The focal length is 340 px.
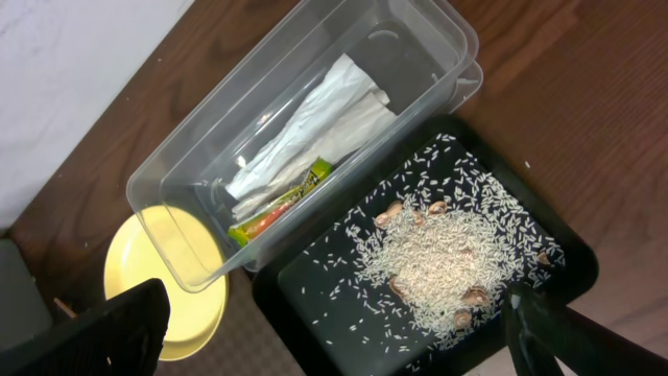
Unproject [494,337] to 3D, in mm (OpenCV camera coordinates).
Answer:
(152, 140, 312)

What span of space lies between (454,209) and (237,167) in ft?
0.788

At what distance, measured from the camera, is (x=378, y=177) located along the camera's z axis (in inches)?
13.80

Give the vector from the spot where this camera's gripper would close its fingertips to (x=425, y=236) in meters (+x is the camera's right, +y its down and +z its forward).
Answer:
(0.094, 0.015, 0.240)

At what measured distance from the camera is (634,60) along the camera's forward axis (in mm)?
288

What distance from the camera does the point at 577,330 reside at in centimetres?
6.8

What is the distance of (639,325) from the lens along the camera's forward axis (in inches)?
11.09

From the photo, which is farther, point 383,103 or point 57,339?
point 383,103

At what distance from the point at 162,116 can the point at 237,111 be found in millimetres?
144

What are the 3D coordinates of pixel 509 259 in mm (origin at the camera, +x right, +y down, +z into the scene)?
(166, 68, 312)

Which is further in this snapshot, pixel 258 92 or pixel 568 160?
pixel 258 92

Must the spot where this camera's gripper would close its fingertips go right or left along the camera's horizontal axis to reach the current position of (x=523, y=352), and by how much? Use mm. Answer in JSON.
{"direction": "right", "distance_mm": 49}

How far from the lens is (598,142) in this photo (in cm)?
29.4

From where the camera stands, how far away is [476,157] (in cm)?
32.4

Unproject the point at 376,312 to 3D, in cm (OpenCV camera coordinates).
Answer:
(4.7, 13.0, 34.8)

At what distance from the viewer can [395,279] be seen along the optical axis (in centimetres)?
34.3

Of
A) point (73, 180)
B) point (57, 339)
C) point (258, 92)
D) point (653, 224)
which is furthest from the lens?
point (73, 180)

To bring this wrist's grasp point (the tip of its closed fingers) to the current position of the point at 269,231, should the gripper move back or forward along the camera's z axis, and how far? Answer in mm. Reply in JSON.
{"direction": "forward", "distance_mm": 235}

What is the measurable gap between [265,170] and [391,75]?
0.166 m

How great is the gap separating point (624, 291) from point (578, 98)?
171 millimetres

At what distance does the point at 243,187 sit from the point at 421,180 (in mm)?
190

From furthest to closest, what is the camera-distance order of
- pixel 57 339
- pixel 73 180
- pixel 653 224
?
1. pixel 73 180
2. pixel 653 224
3. pixel 57 339

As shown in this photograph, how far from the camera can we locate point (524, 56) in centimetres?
31.5

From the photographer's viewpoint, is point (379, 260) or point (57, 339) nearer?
point (57, 339)

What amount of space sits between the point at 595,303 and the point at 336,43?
34.6 centimetres

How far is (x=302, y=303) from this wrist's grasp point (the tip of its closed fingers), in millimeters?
295

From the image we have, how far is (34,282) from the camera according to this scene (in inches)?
20.02
